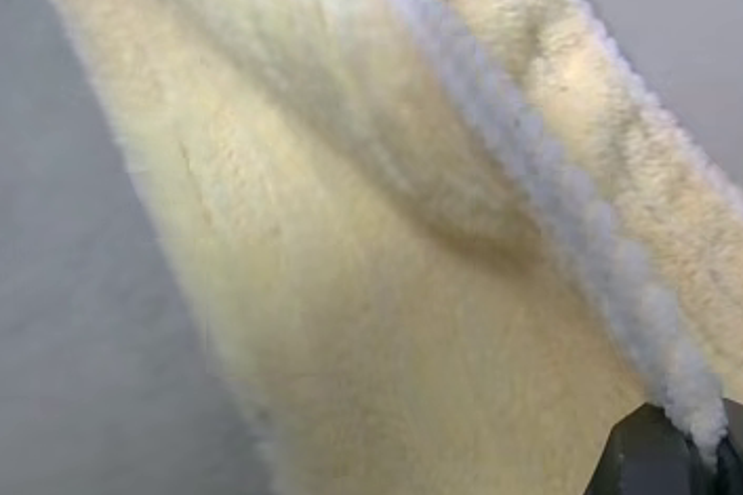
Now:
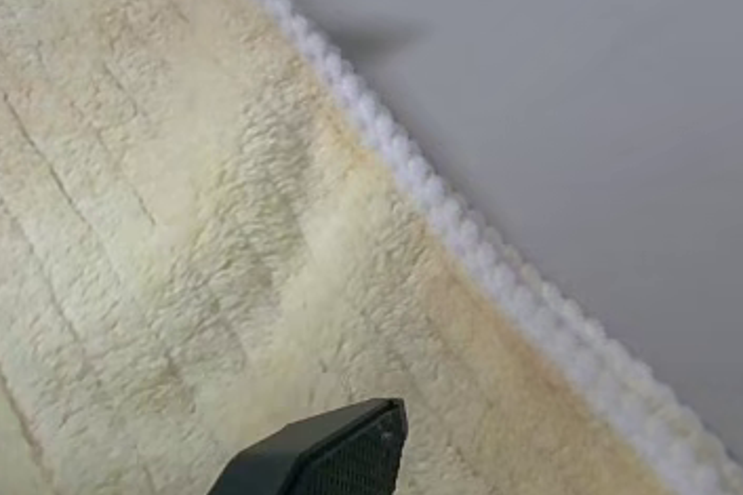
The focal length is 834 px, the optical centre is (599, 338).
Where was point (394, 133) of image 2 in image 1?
[606, 32]
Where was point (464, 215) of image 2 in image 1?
[666, 115]
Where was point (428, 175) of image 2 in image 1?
[635, 74]
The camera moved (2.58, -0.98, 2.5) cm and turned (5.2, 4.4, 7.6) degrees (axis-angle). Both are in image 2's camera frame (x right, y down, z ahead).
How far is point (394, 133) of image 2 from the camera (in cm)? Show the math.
In image 1: (606, 32)
Lens distortion: small
With the camera's turn undone = (606, 32) rotated by (-5.2, -4.4, -7.6) degrees = (508, 120)
Disparity in x = 508 − 394 = 114 px
Pixels from centre = 508 − 599 = -91 px
Depth = (focal length × move right − pixels from centre × move ahead) / disparity = (834 × 2.58 − (-91) × 2.5) / 114 = (2151.72 − (-227.5)) / 114 = 2379.22 / 114 = 20.9 cm
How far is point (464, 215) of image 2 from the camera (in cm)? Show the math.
In image 1: (666, 115)
Lens distortion: small
With the camera's turn undone = (666, 115) rotated by (-5.2, -4.4, -7.6) degrees = (577, 192)
Disparity in x = 577 − 464 = 113 px
Pixels from centre = 577 − 599 = -22 px
Depth = (focal length × move right − pixels from centre × move ahead) / disparity = (834 × 2.58 − (-22) × 2.5) / 113 = (2151.72 − (-55)) / 113 = 2206.72 / 113 = 19.5 cm
